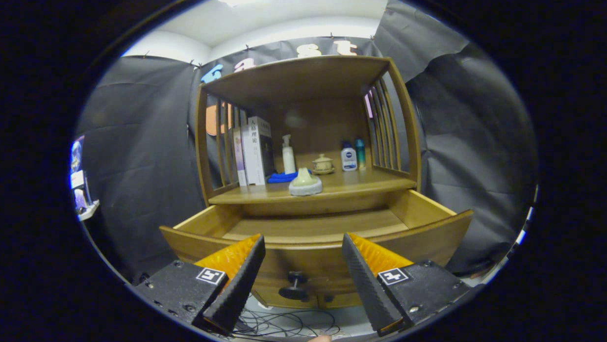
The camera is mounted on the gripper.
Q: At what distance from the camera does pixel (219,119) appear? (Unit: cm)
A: about 44cm
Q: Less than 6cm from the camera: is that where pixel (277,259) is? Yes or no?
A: no
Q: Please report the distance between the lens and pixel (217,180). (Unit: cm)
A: about 108cm
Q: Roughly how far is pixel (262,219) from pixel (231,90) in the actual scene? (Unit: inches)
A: about 20in
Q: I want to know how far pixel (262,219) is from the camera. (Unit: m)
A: about 0.47m
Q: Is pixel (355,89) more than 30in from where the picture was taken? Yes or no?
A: no
